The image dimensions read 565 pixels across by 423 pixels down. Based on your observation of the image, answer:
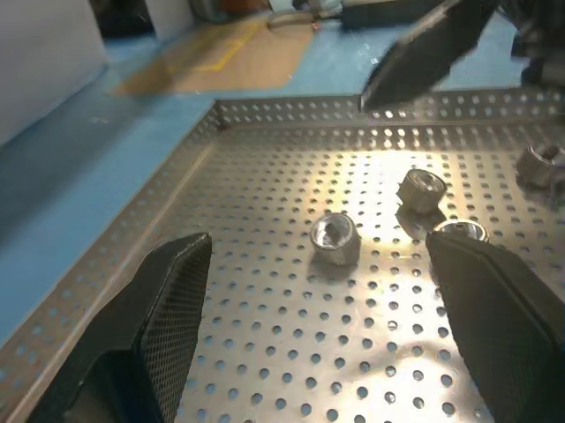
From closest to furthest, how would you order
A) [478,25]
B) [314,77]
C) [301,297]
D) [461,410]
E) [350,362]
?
[478,25] → [461,410] → [350,362] → [301,297] → [314,77]

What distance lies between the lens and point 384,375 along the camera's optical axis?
7.63 inches

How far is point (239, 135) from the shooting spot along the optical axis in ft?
1.446

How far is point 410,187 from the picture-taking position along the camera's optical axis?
10.94 inches

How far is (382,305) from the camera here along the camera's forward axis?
0.228 meters

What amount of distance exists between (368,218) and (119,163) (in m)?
0.315

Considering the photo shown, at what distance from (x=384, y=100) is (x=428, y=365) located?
14.8cm

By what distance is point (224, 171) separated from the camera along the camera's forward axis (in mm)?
383

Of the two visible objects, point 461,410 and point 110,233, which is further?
point 110,233

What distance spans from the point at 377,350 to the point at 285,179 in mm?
195

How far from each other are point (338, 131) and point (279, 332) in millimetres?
260

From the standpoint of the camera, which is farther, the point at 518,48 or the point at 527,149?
the point at 527,149

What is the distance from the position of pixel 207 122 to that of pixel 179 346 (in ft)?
1.281

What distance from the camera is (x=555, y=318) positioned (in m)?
0.060

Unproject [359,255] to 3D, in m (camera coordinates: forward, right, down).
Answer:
(0.262, 0.060, 0.031)

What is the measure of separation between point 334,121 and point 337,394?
31.6cm

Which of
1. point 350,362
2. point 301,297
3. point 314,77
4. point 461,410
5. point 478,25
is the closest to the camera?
point 478,25

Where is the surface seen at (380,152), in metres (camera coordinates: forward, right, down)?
(0.361, 0.104, -0.066)

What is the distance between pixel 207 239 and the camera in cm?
9.8

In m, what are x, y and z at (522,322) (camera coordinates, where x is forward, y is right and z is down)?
(0.064, 0.046, 0.020)

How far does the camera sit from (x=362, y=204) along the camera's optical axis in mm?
305

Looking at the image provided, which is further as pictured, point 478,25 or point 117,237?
point 117,237

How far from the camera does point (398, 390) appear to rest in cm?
18.7
